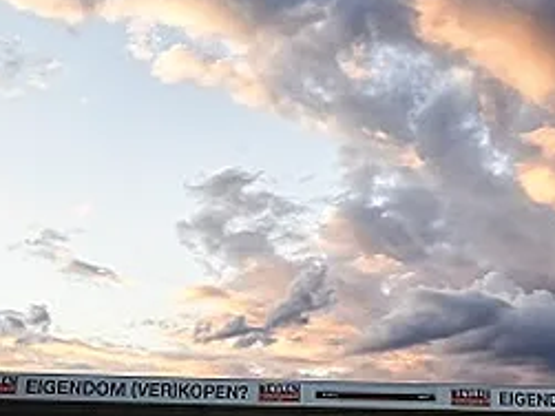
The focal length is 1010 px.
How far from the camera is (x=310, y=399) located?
63122 mm

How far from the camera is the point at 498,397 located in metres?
64.8

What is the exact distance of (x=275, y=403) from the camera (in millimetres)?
62639

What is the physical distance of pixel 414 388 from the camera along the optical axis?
63.8m

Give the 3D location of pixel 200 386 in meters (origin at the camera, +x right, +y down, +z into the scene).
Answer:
(-4.71, 10.94, 61.82)

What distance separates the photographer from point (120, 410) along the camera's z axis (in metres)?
64.1

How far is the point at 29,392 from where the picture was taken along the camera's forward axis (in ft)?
198

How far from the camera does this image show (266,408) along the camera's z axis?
63625 millimetres

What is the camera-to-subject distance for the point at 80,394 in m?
60.7

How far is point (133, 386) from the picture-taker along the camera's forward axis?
201 ft
